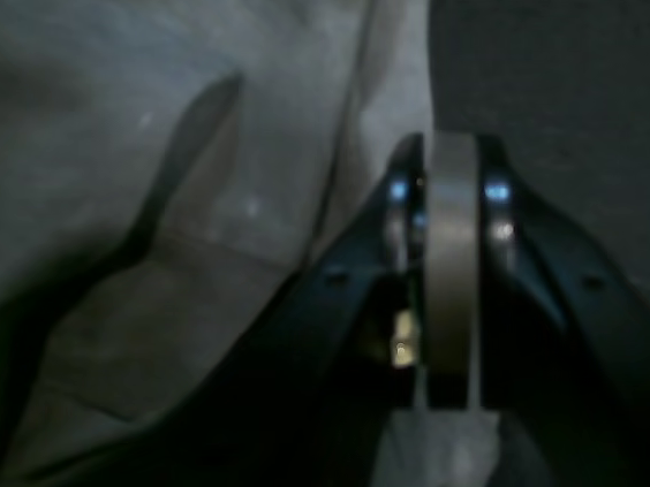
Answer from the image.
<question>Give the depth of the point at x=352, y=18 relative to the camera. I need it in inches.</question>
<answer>Roughly 6.8 inches</answer>
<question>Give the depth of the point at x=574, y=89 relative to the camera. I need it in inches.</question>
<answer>Roughly 6.8 inches</answer>
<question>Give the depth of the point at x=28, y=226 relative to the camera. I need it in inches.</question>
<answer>Roughly 6.5 inches</answer>
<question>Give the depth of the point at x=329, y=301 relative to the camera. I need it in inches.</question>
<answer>Roughly 3.1 inches</answer>
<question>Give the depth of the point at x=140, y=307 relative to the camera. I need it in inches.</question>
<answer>Roughly 6.9 inches</answer>
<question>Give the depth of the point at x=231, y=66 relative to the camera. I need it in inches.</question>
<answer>Roughly 6.7 inches</answer>
